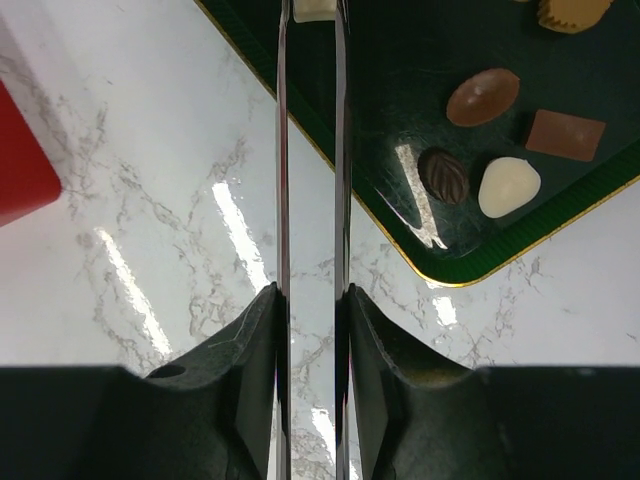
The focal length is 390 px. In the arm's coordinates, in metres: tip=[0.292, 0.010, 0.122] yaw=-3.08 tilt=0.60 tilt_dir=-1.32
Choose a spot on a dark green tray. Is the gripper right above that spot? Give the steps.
Dark green tray: at (416, 49)
Going straight down, the gripper lands at: (335, 227)
Error right in the picture ≈ 0.045 m
Error up in the picture ≈ 0.104 m
Picture right, in the arm's axes = (cos(yaw), sin(yaw)) = (cos(-3.08), sin(-3.08)) = (-0.998, -0.062)
Picture up, in the arm's axes = (-sin(yaw), cos(yaw)) = (0.062, -0.998)
Move = error right · picture right + error up · picture up = 0.045 · (-0.998, -0.062) + 0.104 · (0.062, -0.998) = (-0.038, -0.107) m
Target = tip + move = (0.292, 0.010) + (-0.038, -0.107) = (0.254, -0.097) m
Length of the move = √((-0.038)² + (-0.107)²) = 0.114 m
Lined up (within 0.02 m)? 0.114 ≥ 0.02, so no
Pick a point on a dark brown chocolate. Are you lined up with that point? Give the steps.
Dark brown chocolate: at (443, 174)
Going straight down, the gripper lands at: (335, 227)
Error right in the picture ≈ 0.061 m
Error up in the picture ≈ 0.037 m
Picture right, in the arm's axes = (cos(yaw), sin(yaw)) = (cos(-3.08), sin(-3.08)) = (-0.998, -0.062)
Picture up, in the arm's axes = (-sin(yaw), cos(yaw)) = (0.062, -0.998)
Move = error right · picture right + error up · picture up = 0.061 · (-0.998, -0.062) + 0.037 · (0.062, -0.998) = (-0.059, -0.041) m
Target = tip + move = (0.292, 0.010) + (-0.059, -0.041) = (0.233, -0.031) m
Length of the move = √((-0.059)² + (-0.041)²) = 0.072 m
Lined up (within 0.02 m)? 0.072 ≥ 0.02, so no
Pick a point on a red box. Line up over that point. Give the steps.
Red box: at (30, 182)
Going straight down, the gripper lands at: (335, 227)
Error right in the picture ≈ -0.190 m
Error up in the picture ≈ 0.032 m
Picture right, in the arm's axes = (cos(yaw), sin(yaw)) = (cos(-3.08), sin(-3.08)) = (-0.998, -0.062)
Picture up, in the arm's axes = (-sin(yaw), cos(yaw)) = (0.062, -0.998)
Move = error right · picture right + error up · picture up = -0.190 · (-0.998, -0.062) + 0.032 · (0.062, -0.998) = (0.192, -0.020) m
Target = tip + move = (0.292, 0.010) + (0.192, -0.020) = (0.484, -0.010) m
Length of the move = √(0.192² + (-0.020)²) = 0.193 m
Lined up to begin with (within 0.02 m)? 0.193 ≥ 0.02, so no
